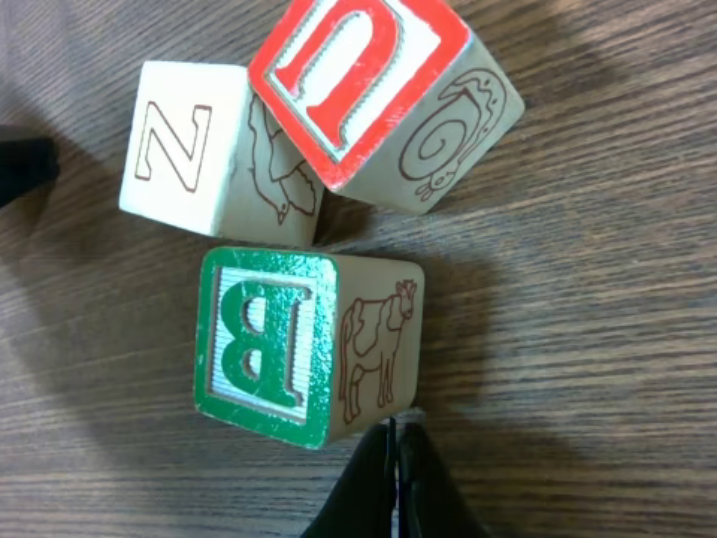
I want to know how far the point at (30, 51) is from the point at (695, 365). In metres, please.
0.224
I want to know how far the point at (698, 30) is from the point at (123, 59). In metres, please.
0.151
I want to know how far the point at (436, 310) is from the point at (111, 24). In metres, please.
0.140
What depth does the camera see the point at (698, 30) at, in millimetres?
72
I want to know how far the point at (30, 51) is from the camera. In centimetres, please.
18.3
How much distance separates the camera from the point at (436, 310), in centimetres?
9.5
